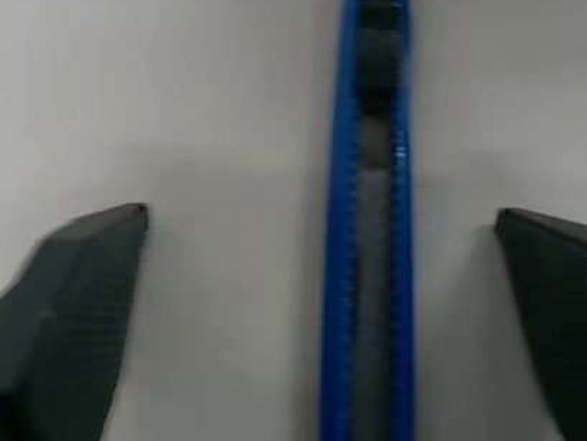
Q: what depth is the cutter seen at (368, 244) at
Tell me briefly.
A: I'd estimate 0.094 m.
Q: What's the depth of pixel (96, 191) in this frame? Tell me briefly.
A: About 0.108 m.
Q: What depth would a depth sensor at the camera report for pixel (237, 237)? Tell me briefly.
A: Close to 0.104 m.
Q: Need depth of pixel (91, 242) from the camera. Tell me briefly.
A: 0.076 m or so.
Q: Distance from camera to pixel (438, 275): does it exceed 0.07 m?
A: Yep.
